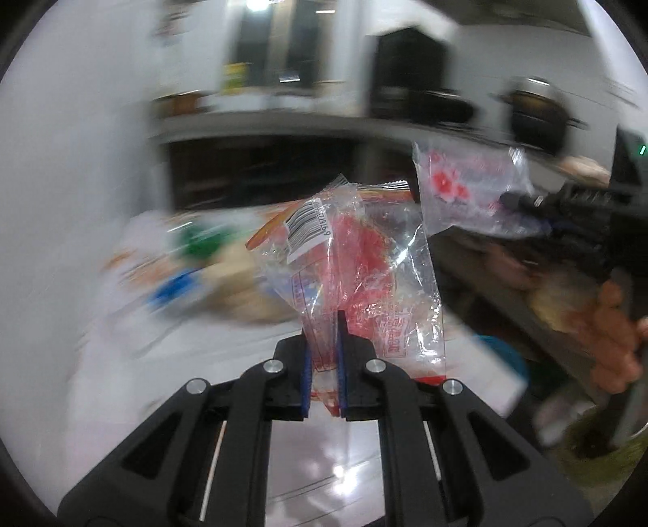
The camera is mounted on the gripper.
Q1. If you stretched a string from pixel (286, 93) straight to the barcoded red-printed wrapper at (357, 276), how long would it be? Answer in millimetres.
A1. 1873 millimeters

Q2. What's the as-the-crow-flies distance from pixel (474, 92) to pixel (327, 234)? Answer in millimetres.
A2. 1403 millimeters

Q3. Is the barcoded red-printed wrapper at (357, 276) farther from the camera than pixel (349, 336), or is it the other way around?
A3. the barcoded red-printed wrapper at (357, 276)

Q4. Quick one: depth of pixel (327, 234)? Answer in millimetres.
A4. 139 millimeters

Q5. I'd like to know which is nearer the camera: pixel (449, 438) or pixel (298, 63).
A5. pixel (449, 438)

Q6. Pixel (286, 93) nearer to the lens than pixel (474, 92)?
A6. no

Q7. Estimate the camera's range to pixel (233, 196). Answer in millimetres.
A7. 1453 millimeters

